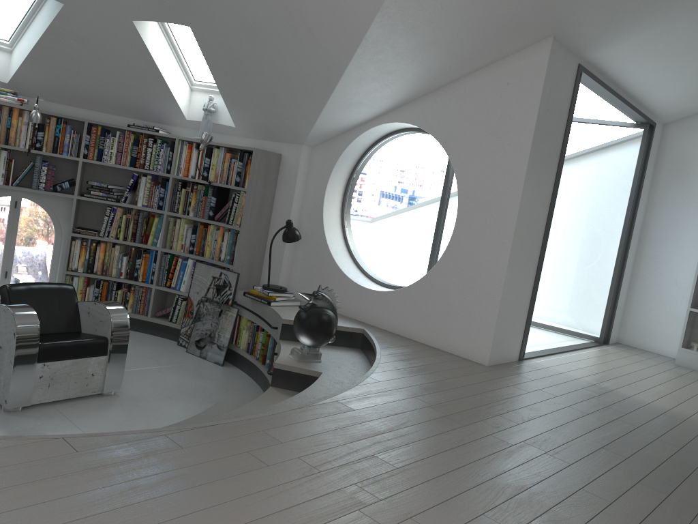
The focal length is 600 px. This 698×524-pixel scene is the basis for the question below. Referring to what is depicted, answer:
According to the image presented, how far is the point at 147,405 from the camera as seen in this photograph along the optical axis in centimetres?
440

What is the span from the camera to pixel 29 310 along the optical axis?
13.0 feet

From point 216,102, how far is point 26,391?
340 centimetres

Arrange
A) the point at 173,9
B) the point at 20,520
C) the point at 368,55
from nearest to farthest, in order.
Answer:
the point at 20,520, the point at 368,55, the point at 173,9

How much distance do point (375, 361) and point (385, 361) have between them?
0.30 feet

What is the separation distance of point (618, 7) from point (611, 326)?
3.61m

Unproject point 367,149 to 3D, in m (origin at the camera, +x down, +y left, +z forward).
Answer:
(-0.90, -0.17, 5.76)

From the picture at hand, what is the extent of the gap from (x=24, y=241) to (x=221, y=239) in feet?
90.1

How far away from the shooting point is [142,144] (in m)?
6.15

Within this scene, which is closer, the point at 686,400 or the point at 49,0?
the point at 686,400

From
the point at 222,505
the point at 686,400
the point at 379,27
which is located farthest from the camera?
the point at 686,400

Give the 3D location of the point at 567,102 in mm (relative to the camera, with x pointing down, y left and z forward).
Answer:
(-1101, -1706, 4719)

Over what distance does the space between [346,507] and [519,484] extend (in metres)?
0.85

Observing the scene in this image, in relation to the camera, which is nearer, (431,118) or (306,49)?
(306,49)

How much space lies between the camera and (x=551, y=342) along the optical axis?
6.03m

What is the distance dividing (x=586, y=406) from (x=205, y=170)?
408 cm

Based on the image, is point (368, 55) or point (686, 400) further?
point (686, 400)

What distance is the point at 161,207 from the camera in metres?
6.22

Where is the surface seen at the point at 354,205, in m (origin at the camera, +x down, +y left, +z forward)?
(-2.25, -0.30, 35.65)

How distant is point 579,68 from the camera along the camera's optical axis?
474 centimetres

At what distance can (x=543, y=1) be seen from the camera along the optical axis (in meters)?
3.88

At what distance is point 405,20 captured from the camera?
3.90m

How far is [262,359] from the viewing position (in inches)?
212
